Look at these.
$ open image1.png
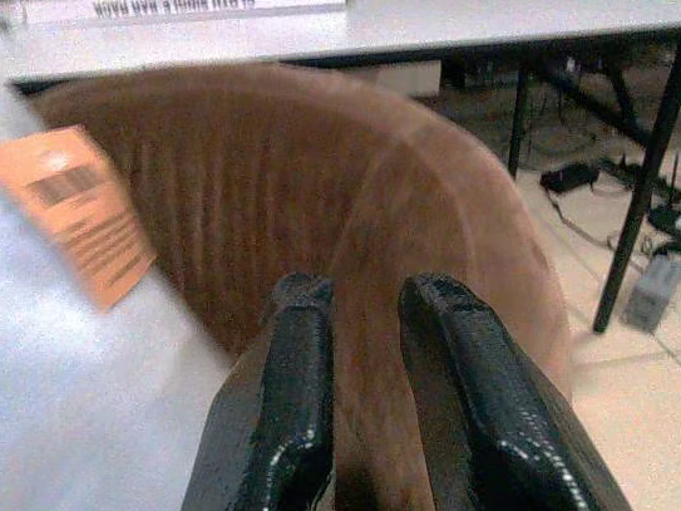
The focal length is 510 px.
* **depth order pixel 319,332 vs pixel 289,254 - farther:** pixel 289,254
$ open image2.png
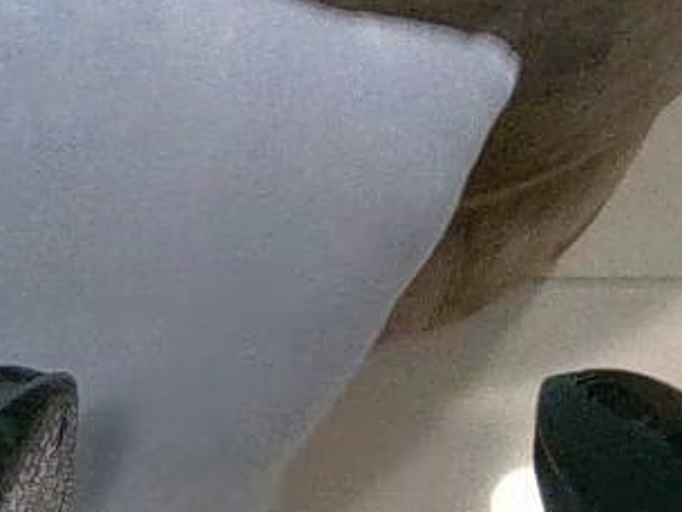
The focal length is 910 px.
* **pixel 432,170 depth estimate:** 11.2 in
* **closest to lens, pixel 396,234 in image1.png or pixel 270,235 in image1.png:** pixel 396,234 in image1.png
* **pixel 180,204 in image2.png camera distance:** 9.4 in
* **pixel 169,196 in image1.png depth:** 24.5 in
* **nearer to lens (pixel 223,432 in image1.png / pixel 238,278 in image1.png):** pixel 223,432 in image1.png
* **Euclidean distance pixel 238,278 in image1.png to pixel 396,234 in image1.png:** 9.0 in
